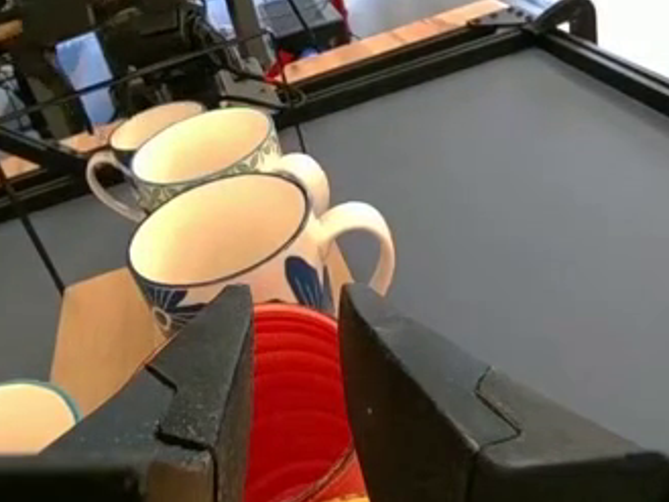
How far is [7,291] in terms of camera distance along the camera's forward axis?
57.0cm

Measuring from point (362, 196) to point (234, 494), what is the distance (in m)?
0.49

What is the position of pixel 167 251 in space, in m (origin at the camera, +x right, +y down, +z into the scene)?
(-0.077, 0.000, 0.299)

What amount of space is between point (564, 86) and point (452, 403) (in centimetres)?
63.3

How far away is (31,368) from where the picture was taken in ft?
1.56

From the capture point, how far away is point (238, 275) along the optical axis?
0.26 metres

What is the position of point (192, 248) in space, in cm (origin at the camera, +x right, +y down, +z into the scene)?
(-6.7, -0.1, 30.6)

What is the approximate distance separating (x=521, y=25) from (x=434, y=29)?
0.387 ft

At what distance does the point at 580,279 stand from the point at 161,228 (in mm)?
270

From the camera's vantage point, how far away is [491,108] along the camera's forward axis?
642 millimetres

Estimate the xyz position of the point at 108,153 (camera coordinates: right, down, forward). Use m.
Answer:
(-0.186, -0.080, 0.525)

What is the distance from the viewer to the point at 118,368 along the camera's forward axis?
39.2 cm

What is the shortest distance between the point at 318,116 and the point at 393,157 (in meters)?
0.14

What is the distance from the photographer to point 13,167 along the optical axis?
74.0 centimetres

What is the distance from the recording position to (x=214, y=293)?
262mm

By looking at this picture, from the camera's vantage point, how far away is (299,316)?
0.24 m

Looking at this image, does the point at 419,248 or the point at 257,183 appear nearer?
the point at 257,183

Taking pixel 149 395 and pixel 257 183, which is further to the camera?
pixel 257 183

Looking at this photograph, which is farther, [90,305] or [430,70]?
[430,70]

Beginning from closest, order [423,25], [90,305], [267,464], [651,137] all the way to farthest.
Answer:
[267,464] → [90,305] → [651,137] → [423,25]

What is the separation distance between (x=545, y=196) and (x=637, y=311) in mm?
133

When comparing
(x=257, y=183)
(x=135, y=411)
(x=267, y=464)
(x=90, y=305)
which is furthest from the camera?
(x=90, y=305)

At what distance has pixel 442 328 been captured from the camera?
42.7 centimetres
